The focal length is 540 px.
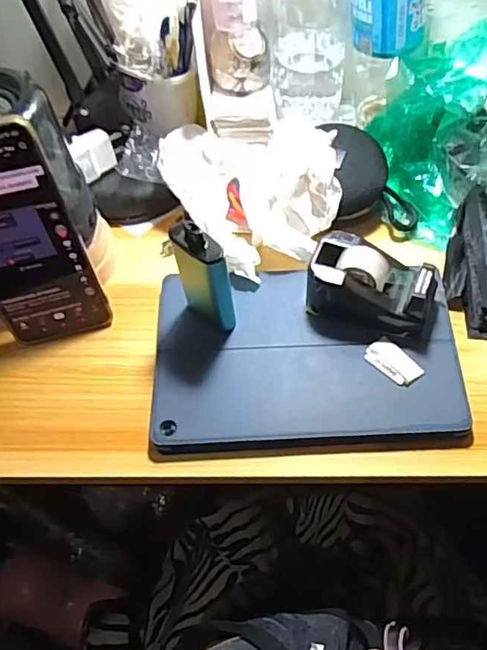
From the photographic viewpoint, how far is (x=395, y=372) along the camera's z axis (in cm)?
40.7

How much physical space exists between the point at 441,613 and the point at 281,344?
30.7 centimetres

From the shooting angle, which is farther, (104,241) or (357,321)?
(104,241)

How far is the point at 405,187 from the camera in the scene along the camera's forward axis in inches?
20.12

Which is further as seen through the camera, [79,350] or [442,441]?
[79,350]

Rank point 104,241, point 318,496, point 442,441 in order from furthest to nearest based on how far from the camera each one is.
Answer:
1. point 318,496
2. point 104,241
3. point 442,441

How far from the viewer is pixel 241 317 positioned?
451mm

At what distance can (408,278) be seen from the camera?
431 mm

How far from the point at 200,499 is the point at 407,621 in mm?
273

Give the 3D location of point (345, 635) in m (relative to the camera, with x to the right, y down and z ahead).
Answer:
(0.074, 0.230, 0.359)

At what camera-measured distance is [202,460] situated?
0.400 meters

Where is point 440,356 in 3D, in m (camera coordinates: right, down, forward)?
(0.158, 0.027, 0.414)

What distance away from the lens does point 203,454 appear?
402mm

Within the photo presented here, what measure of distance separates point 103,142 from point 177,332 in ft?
0.619

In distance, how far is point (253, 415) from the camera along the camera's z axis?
1.334 feet

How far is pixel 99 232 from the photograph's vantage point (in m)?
0.486

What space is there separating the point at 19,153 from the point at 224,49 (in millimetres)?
230

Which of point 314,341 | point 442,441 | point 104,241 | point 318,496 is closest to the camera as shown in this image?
point 442,441

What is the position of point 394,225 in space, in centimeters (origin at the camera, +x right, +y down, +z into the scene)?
(14.2, -8.9, 50.3)

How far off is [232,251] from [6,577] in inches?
26.83

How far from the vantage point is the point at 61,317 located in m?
0.458

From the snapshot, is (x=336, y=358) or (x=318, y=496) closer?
(x=336, y=358)

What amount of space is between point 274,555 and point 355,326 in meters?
0.270
